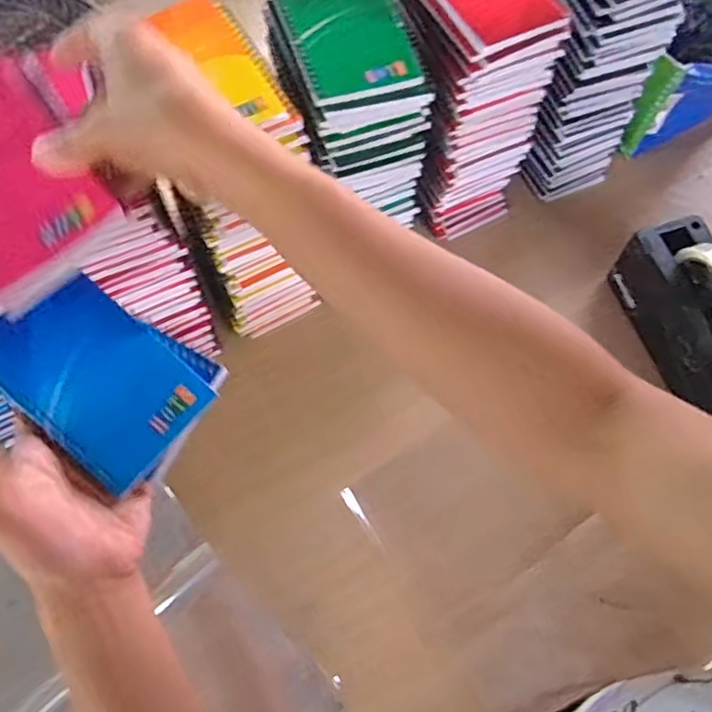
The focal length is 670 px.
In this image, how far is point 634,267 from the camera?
26.98 inches

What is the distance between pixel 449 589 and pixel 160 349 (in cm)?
36.5

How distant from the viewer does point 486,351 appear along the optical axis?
12.49 inches

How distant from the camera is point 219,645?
0.773m

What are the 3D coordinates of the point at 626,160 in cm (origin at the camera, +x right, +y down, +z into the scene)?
(33.3, -24.1, 80.5)

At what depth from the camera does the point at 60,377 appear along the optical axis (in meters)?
0.412

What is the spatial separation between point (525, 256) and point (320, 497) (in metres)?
0.349

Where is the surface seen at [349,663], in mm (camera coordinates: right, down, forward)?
(-5, 264, 591)

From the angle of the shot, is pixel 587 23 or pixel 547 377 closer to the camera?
pixel 547 377

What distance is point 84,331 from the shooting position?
0.413m

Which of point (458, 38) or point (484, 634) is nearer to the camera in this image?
point (458, 38)

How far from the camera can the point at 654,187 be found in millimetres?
813

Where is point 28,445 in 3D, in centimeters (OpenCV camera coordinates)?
(-18.7, 5.1, 40.0)

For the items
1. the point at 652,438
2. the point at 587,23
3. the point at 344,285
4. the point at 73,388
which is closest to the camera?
the point at 652,438

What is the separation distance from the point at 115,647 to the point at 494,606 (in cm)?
36.4

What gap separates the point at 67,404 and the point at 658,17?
0.567 m

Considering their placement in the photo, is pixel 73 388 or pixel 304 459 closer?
pixel 73 388

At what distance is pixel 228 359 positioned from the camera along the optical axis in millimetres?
707

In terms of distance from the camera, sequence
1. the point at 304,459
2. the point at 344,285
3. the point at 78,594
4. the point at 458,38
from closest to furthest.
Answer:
the point at 344,285, the point at 78,594, the point at 458,38, the point at 304,459

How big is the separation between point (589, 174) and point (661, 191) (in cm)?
10.3

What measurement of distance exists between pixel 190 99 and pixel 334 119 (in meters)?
0.207

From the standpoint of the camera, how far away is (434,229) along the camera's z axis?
0.752 meters

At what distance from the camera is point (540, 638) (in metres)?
0.608
